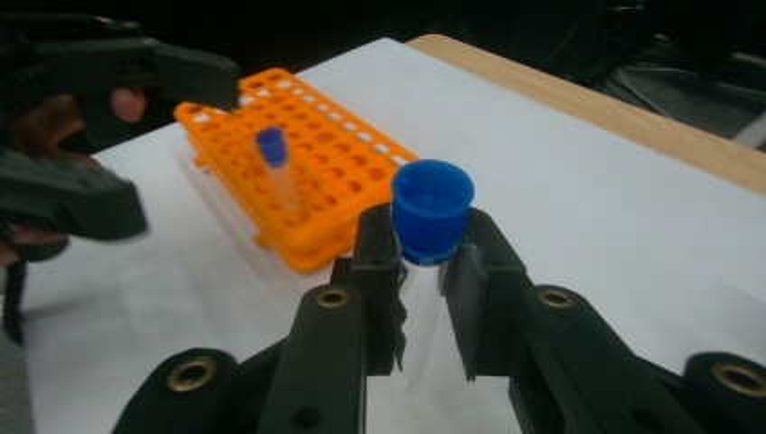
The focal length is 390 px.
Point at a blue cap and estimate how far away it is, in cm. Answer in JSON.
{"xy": [270, 140], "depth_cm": 21.5}
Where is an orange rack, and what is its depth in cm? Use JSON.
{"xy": [347, 158], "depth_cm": 31.3}
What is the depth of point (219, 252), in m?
0.316
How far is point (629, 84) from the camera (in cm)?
160.0
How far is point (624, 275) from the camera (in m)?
0.272
